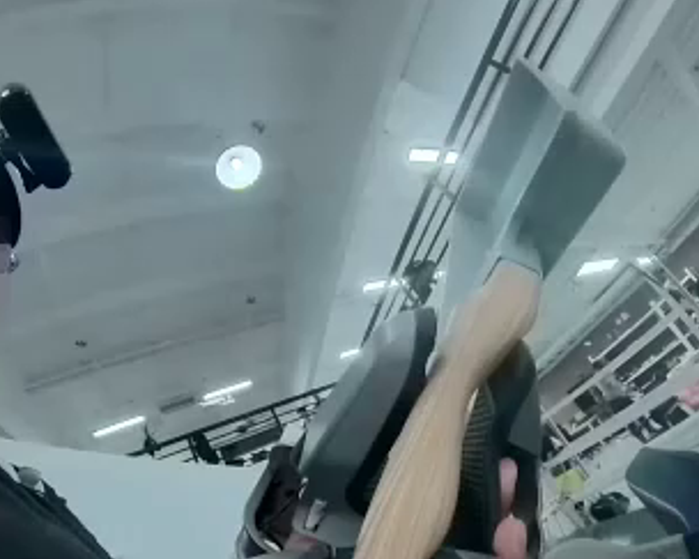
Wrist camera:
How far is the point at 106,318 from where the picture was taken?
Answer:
16.0 feet
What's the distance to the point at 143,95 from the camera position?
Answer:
11.7 feet
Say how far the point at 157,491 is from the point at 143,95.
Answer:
13.3 feet
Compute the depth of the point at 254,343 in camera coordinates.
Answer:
22.3 feet
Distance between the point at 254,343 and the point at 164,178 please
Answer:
11.9 feet
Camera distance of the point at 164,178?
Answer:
13.9 feet
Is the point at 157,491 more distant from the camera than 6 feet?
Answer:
yes
